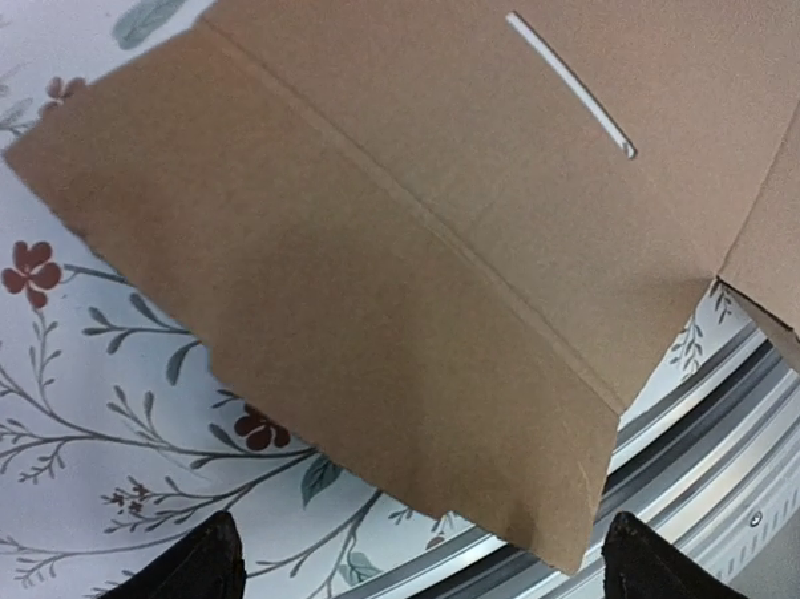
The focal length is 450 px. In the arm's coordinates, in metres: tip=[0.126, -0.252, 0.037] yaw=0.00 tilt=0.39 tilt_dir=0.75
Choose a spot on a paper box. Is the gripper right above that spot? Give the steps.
Paper box: at (435, 222)
Going straight down, the gripper lands at: (388, 473)
Offset right in the image ≈ 0.013 m
Offset up in the image ≈ 0.071 m
Image right, in the arm's axes = (cos(yaw), sin(yaw)) = (cos(0.00), sin(0.00)) = (1.000, 0.000)
Image up, in the arm's axes = (-sin(yaw), cos(yaw)) = (0.000, 1.000)
Move = offset right × image right + offset up × image up = 0.013 × (1.000, 0.000) + 0.071 × (0.000, 1.000) = (0.013, 0.071) m
Goal = tip + move = (0.126, -0.252) + (0.013, 0.071) = (0.139, -0.181) m
Distance to move = √(0.013² + 0.071²) = 0.072 m
Lined up (within 0.02 m)? 0.072 ≥ 0.02, so no
